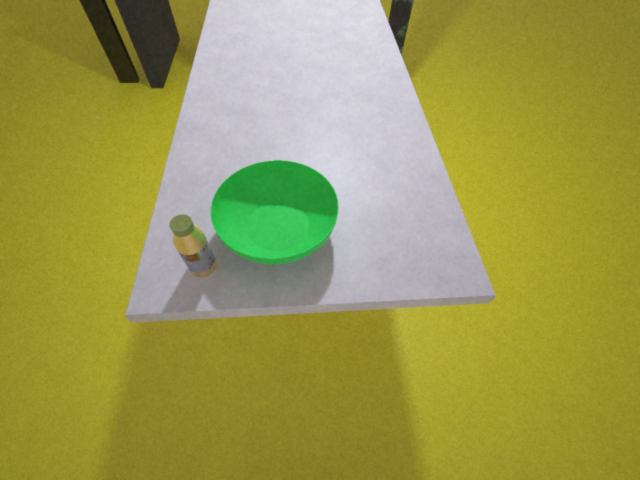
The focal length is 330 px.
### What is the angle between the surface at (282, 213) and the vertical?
About 90 deg

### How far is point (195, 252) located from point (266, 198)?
About 189mm

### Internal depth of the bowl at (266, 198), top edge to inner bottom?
About 58mm

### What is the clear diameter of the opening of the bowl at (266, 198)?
About 207mm

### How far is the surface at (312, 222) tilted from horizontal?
About 24 deg

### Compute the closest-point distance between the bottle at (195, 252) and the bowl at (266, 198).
About 17mm

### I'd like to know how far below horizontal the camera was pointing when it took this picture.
About 56 deg

